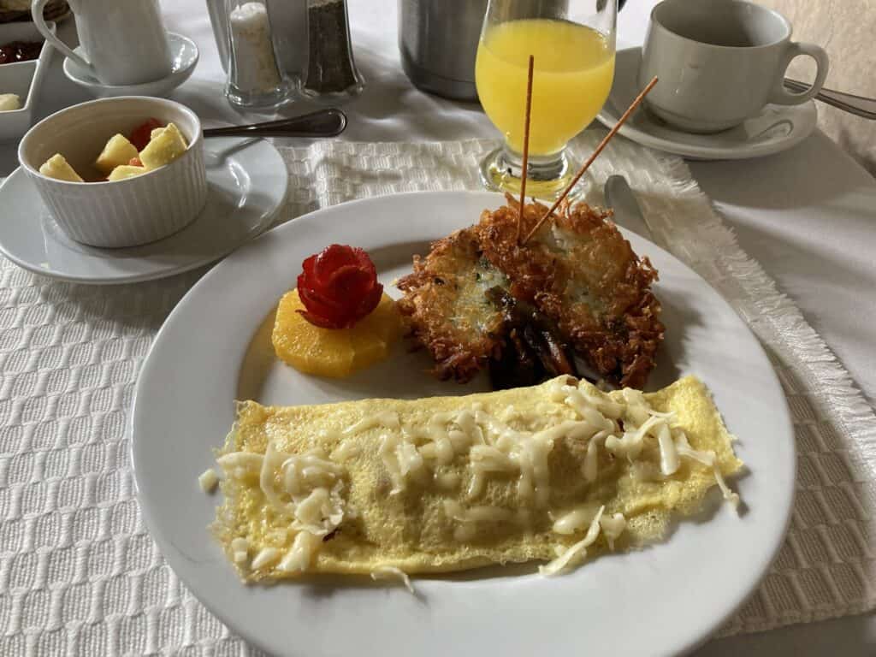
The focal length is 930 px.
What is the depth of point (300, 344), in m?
0.437
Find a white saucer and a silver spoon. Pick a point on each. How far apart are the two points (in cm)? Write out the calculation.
White saucer: at (713, 145), depth ≈ 56.7 cm
Silver spoon: at (290, 126), depth ≈ 58.8 cm
Offset in the image plane ≈ 26.0 cm
Depth offset = 58.8 − 56.7 = 2.1 cm
Straight-line distance = √(offset in the image plane² + depth offset²) = √(26.0² + 2.1²) = 26.1 cm
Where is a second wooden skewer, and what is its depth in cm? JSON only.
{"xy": [590, 159], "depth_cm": 45.0}
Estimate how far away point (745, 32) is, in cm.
57.4
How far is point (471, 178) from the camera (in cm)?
57.3
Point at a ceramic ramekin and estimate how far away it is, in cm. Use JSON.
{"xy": [125, 196], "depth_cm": 47.0}
